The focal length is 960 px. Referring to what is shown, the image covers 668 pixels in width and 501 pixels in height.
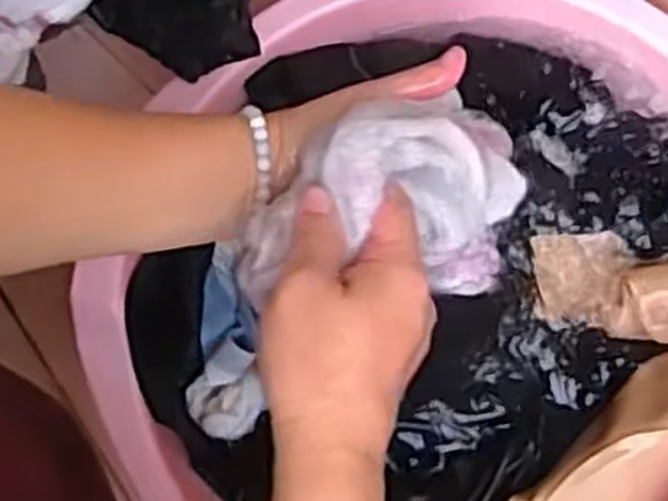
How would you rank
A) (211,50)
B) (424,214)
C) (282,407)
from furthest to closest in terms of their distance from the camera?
(211,50)
(424,214)
(282,407)

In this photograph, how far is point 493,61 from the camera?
0.590 meters

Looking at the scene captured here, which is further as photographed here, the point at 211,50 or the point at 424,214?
the point at 211,50

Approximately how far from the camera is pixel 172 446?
0.541m

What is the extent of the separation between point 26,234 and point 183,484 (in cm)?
17.9

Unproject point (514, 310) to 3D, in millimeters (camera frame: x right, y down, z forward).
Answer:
(106, 35, 558)

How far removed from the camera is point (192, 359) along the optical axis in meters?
0.563

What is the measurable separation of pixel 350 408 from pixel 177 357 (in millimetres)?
201

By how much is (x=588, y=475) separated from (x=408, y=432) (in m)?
0.104

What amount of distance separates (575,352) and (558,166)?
11.3 cm

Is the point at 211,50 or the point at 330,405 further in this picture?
the point at 211,50

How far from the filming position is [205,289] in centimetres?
57.5

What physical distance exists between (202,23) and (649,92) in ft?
0.868

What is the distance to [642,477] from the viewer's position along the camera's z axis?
0.518 metres

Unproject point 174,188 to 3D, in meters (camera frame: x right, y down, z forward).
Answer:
(-0.070, -0.028, 0.448)

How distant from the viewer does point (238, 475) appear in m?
0.564

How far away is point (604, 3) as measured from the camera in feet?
1.798

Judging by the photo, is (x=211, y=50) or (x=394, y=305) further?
(x=211, y=50)

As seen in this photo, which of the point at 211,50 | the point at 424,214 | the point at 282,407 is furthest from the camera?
the point at 211,50

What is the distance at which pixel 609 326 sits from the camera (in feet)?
1.825

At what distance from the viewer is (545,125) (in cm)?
57.9

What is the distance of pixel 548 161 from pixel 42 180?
0.959 ft

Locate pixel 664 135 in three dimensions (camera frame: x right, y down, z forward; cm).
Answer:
(20.1, -7.0, 56.4)
